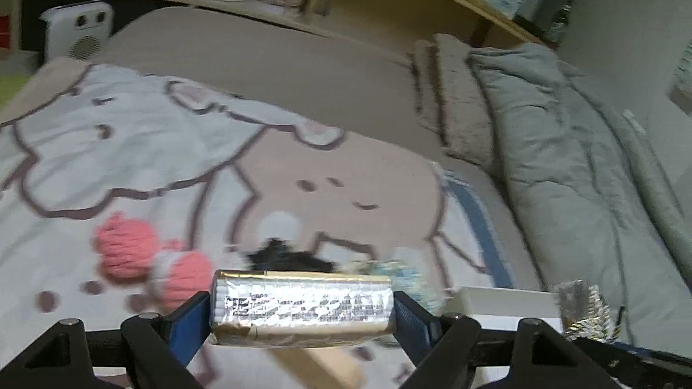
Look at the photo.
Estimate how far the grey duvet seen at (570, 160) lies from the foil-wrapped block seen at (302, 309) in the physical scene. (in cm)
Close to 75.5 centimetres.
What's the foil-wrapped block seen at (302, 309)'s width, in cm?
Around 2.8 centimetres, I'd say.
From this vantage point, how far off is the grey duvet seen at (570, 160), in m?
Its depth is about 0.604 metres.
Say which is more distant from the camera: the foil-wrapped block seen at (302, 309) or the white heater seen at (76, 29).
The white heater is the more distant one.
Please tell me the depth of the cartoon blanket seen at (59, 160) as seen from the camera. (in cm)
The cartoon blanket seen at (59, 160) sits about 34.6 centimetres away.
